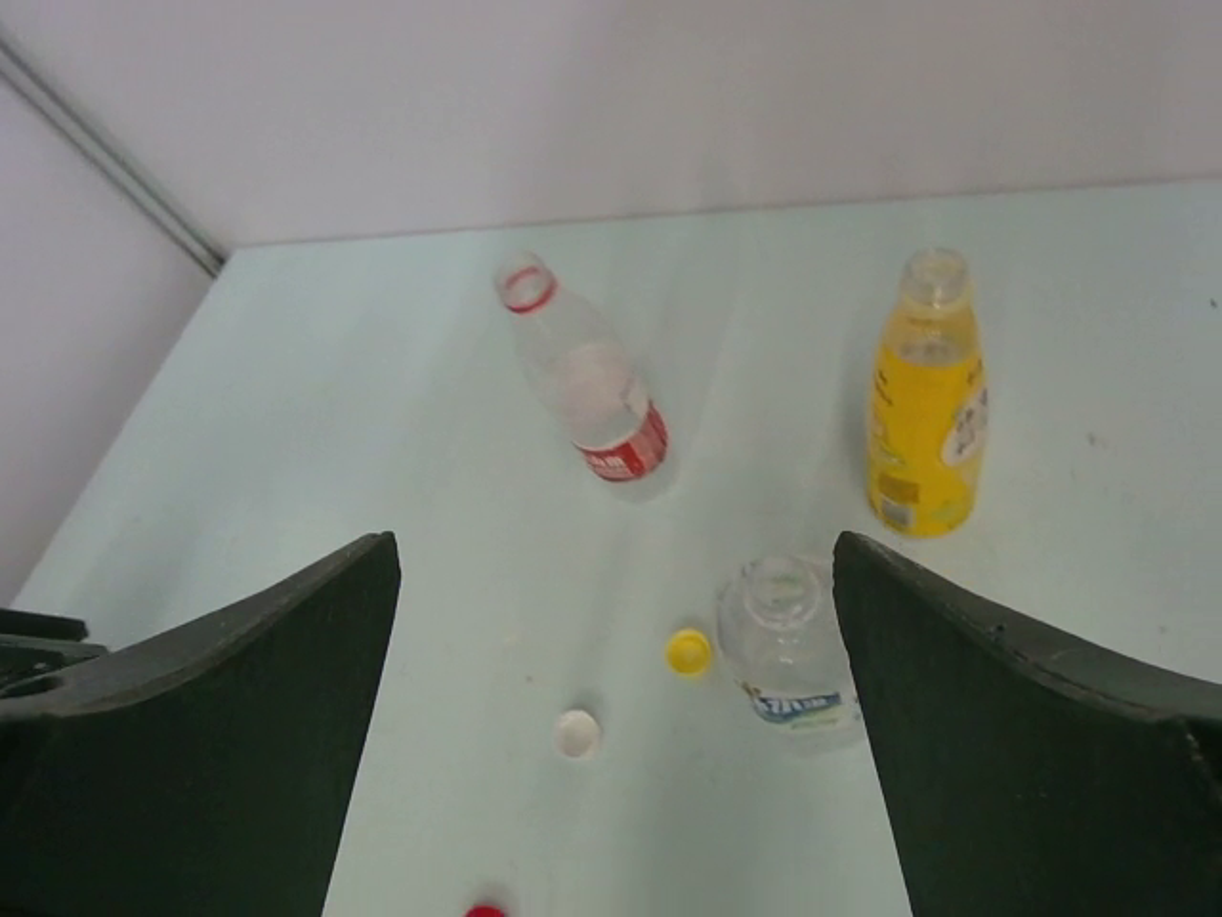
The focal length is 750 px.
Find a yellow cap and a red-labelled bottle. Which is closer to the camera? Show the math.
Yellow cap: pixel (690, 654), depth ≈ 49.3 cm
Red-labelled bottle: pixel (579, 371), depth ≈ 44.4 cm
Comparison: 44.4 < 49.3
Closer to the camera: red-labelled bottle
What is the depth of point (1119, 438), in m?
0.482
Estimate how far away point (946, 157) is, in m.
0.601
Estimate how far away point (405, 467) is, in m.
0.664
